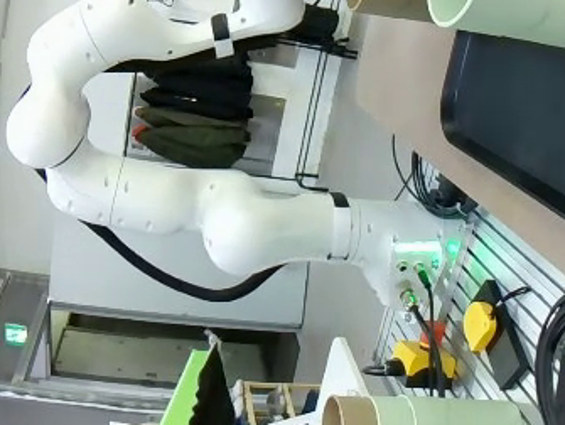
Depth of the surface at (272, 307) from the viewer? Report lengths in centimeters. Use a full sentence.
The surface at (272, 307) lies at roughly 492.0 cm from the camera.
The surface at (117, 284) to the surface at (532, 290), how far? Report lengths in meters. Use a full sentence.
The segment joining the surface at (117, 284) and the surface at (532, 290) has a length of 4.324 m.
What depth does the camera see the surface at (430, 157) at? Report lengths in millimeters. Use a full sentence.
From where the picture was taken, the surface at (430, 157) is about 753 mm away.
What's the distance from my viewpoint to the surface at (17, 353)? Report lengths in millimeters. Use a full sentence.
Relative to the camera, the surface at (17, 353) sits at a depth of 4508 mm.
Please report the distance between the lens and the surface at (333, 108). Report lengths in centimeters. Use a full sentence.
The surface at (333, 108) is at a depth of 434.0 cm.
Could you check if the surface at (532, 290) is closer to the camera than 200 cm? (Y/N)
Y
